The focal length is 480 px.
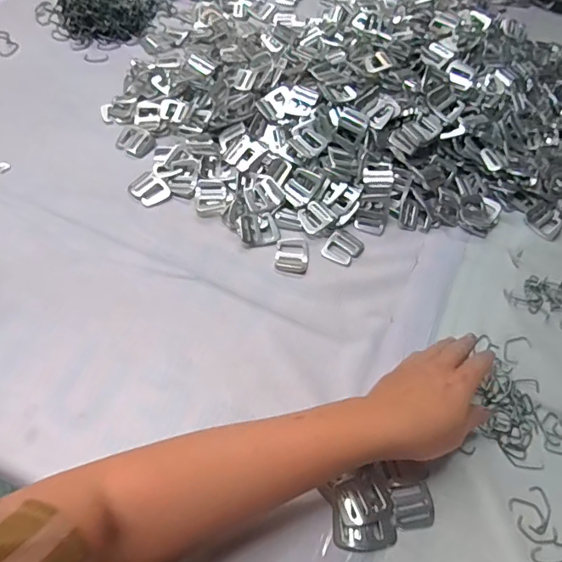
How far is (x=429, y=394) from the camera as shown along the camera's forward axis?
1.219 ft

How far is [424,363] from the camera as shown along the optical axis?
39.7 cm

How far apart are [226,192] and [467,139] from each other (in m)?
0.306

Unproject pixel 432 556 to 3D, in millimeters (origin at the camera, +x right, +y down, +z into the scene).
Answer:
(121, 220, 386)

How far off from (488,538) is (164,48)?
2.361 ft

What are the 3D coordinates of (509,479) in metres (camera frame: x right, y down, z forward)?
(0.202, 0.175, 0.427)

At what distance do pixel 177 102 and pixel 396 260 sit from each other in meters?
0.341

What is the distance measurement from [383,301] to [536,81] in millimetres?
419

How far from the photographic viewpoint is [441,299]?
0.524 metres

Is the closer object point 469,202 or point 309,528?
point 309,528

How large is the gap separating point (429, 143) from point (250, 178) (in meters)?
0.221

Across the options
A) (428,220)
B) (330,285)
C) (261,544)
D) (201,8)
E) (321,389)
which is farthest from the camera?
(201,8)

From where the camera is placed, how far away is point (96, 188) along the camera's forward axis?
0.555 meters

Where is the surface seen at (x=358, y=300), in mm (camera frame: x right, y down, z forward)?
(82, 20, 512)

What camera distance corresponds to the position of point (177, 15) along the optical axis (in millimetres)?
758

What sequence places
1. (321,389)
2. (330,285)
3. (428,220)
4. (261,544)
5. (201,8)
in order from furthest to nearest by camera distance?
(201,8)
(428,220)
(330,285)
(321,389)
(261,544)

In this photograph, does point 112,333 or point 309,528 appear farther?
point 112,333

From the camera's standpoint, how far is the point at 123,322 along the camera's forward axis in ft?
1.546

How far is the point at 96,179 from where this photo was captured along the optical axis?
0.560m

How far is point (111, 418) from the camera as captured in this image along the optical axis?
0.431m

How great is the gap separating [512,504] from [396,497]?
0.103 meters

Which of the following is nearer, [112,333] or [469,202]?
[112,333]

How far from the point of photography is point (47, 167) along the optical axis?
0.571 metres
